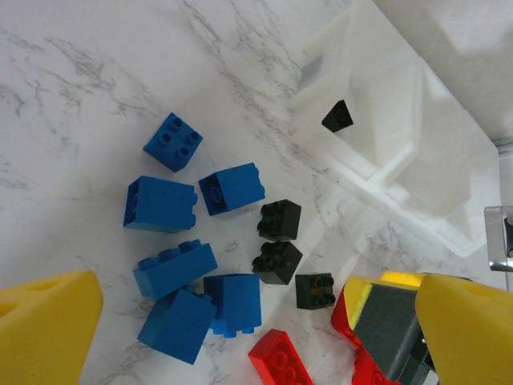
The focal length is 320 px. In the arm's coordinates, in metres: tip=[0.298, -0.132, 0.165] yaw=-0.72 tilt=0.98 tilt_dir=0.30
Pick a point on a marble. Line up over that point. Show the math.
Marble: at (94, 72)
Going straight down, the gripper lands at: (122, 280)
Gap right in the image ≈ -0.037 m
Gap up in the image ≈ 0.147 m
Image right, in the arm's axes = (cos(yaw), sin(yaw)) = (cos(-0.72), sin(-0.72)) = (0.752, -0.659)
Image up, in the arm's axes = (-sin(yaw), cos(yaw)) = (0.659, 0.752)
Move = gap right · image right + gap up · image up = -0.037 · (0.752, -0.659) + 0.147 · (0.659, 0.752) = (0.069, 0.135) m
Target = tip + move = (0.298, -0.132) + (0.069, 0.135) = (0.367, 0.003) m
Length of the move = √(0.069² + 0.135²) = 0.152 m
Lined up before the move (within 0.02 m)? 0.152 ≥ 0.02, so no
